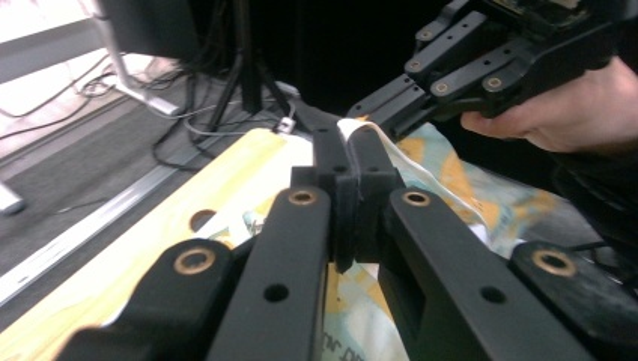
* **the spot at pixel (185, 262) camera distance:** 6.4 cm
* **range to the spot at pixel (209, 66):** 187.8 cm
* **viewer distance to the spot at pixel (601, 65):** 16.6 cm
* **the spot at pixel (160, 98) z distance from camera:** 173.9 cm
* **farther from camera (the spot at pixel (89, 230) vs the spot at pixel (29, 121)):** the spot at pixel (29, 121)
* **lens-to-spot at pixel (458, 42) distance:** 17.7 cm
